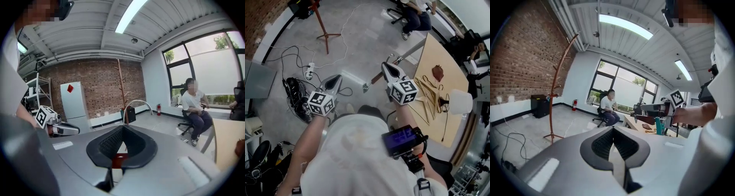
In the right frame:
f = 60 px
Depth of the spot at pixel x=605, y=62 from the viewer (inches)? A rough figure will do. 98 in.
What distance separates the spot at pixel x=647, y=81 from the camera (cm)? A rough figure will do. 285 cm.
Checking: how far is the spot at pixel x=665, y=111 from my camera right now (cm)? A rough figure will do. 19 cm.
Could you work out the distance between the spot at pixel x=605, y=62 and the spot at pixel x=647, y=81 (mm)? 2415 mm.
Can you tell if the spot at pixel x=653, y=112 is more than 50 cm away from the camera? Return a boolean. False
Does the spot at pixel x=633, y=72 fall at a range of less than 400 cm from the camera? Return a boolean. True
